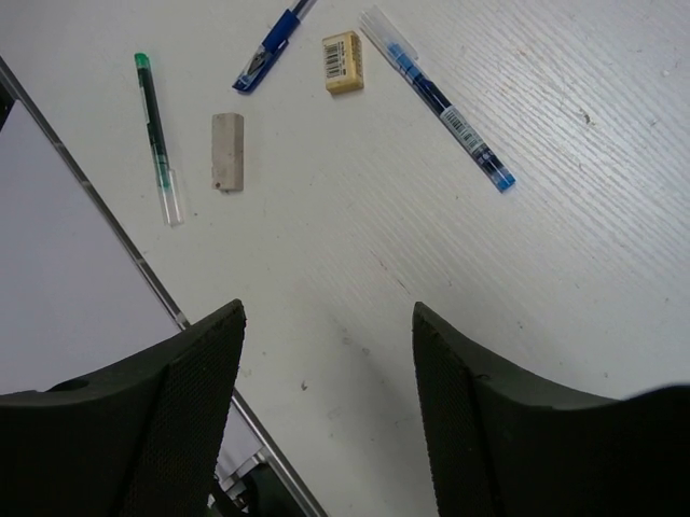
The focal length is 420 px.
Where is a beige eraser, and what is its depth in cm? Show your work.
Location: (229, 124)
Edge pixels: (228, 113), (228, 190)
Size in pixels = 190 - 113 = 77 px
Physical size ≈ 5.5 cm
Depth = focal length × physical size / size in pixels = 420 × 5.5 / 77 = 30.0 cm
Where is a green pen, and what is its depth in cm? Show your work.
Location: (164, 172)
Edge pixels: (142, 53), (175, 225)
Size in pixels = √((175 - 142)² + (225 - 53)²) = 175 px
Physical size ≈ 14.2 cm
Depth = focal length × physical size / size in pixels = 420 × 14.2 / 175 = 34.1 cm
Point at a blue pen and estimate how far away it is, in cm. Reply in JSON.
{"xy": [377, 27], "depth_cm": 26.5}
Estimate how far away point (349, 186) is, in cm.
27.9
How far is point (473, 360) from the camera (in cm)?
9.4
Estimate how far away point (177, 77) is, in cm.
33.1
